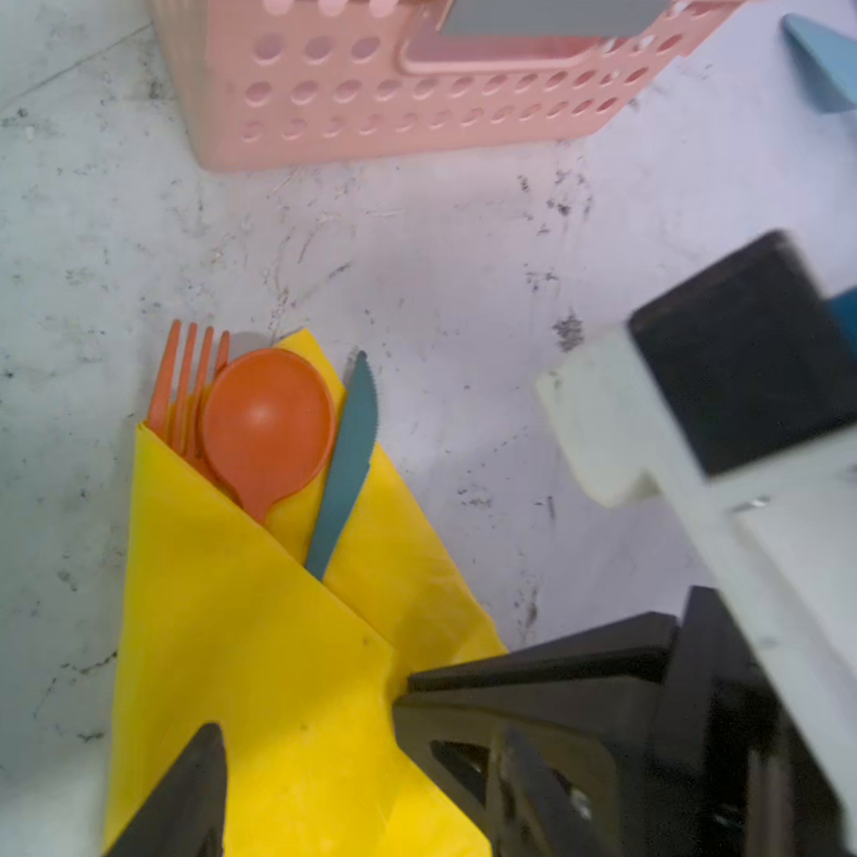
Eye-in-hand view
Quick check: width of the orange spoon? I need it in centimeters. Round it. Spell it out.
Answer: four centimetres
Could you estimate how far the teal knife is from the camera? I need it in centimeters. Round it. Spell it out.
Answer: nineteen centimetres
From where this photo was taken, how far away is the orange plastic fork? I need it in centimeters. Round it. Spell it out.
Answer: seventeen centimetres
